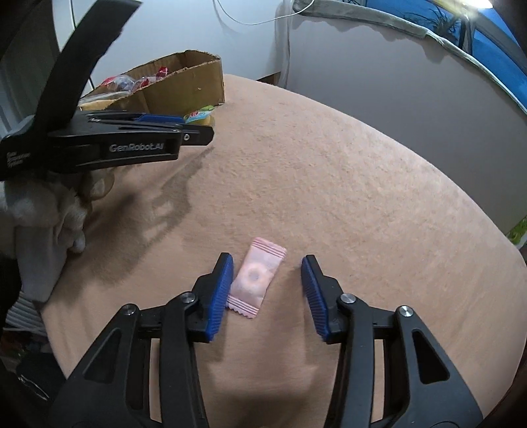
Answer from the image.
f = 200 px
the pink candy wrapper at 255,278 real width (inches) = 0.8
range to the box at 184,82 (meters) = 0.183
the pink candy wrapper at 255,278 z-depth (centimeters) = 11.5
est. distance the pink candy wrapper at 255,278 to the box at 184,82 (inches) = 8.3
